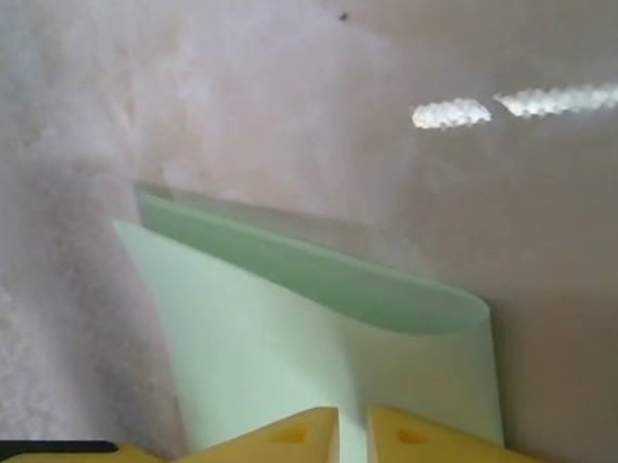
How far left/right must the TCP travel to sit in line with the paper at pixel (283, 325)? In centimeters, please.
Left 1.2 centimeters.
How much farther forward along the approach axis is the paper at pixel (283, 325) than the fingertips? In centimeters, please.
Around 1.2 centimeters.
